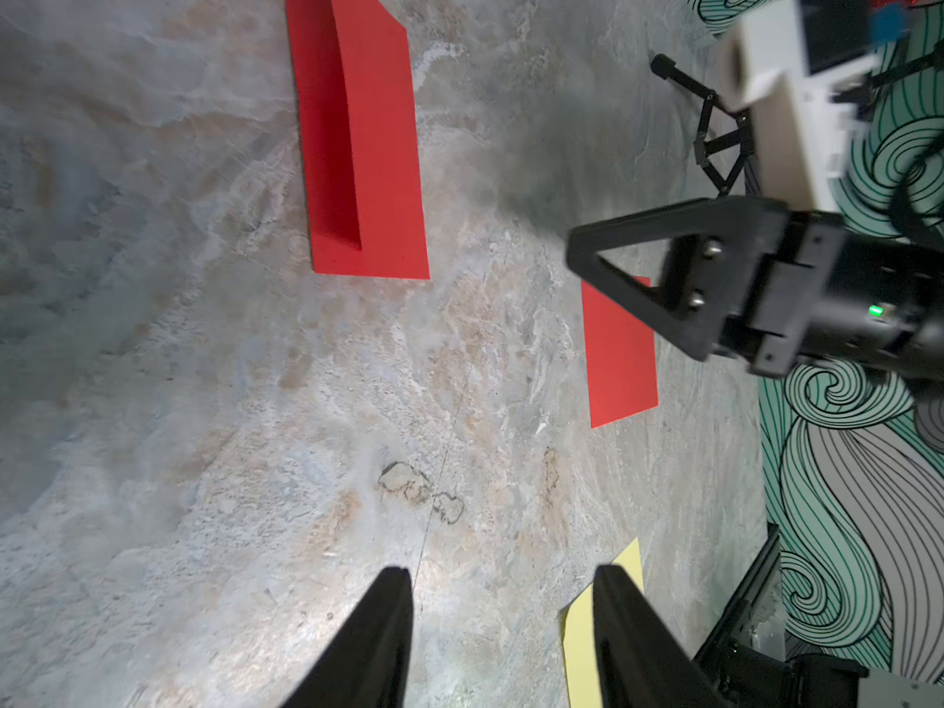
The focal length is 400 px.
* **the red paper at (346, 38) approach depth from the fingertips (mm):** 170
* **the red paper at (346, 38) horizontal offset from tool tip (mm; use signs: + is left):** 74
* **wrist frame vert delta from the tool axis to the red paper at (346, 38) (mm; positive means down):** -131
